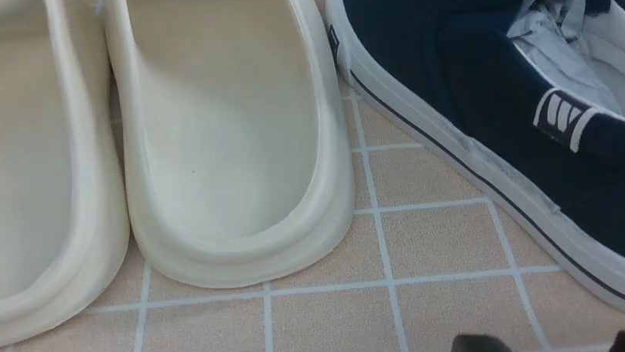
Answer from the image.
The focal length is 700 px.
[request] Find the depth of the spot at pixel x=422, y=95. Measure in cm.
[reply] 31.3 centimetres or so.
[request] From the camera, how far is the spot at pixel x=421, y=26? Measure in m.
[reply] It's about 0.306 metres away.
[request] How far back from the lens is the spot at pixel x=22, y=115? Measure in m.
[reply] Its depth is about 0.332 metres.
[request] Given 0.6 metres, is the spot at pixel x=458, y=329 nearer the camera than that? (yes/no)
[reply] yes
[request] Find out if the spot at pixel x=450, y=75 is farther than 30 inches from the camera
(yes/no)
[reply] no
